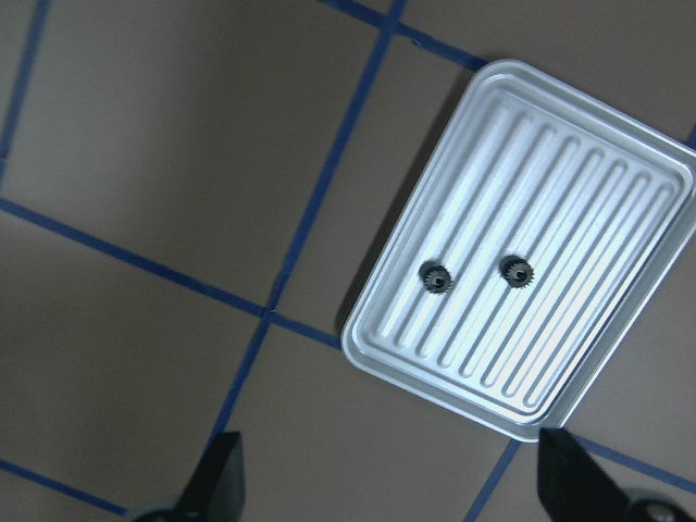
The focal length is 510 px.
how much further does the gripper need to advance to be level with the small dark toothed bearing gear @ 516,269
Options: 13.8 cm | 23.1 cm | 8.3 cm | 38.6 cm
23.1 cm
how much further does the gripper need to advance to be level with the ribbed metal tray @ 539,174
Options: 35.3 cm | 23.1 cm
23.1 cm
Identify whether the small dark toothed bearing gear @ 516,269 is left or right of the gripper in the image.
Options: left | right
right
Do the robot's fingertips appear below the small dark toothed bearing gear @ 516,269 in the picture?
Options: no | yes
yes
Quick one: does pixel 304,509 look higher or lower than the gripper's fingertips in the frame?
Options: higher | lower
lower
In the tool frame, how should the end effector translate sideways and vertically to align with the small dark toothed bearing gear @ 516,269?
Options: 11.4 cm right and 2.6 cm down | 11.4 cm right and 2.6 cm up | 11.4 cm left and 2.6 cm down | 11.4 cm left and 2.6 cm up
11.4 cm right and 2.6 cm up
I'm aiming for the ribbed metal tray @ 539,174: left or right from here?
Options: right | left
right
